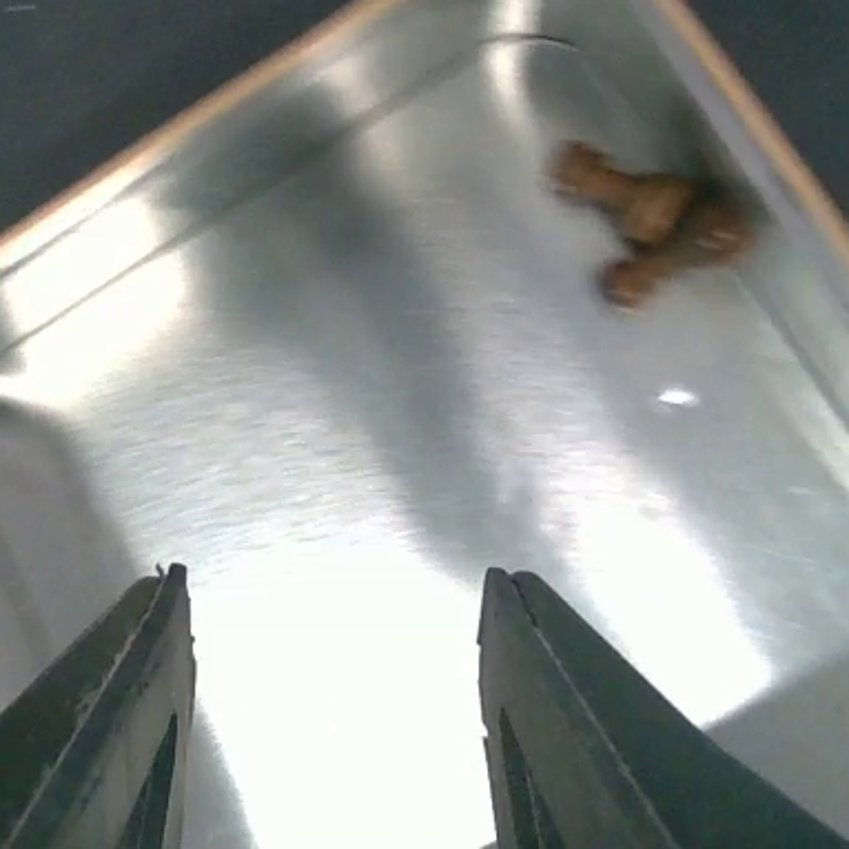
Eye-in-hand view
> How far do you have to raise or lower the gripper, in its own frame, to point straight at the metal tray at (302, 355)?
2.5 centimetres down
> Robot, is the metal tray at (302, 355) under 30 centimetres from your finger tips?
yes
